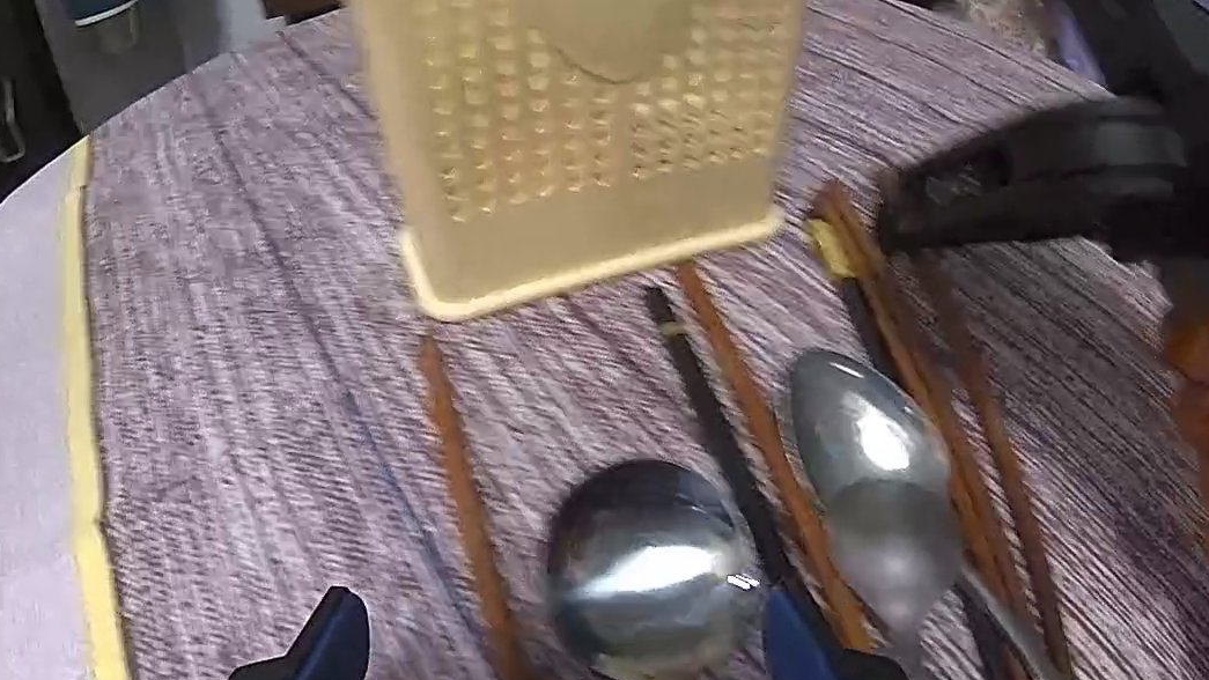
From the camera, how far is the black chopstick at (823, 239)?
23.4 cm

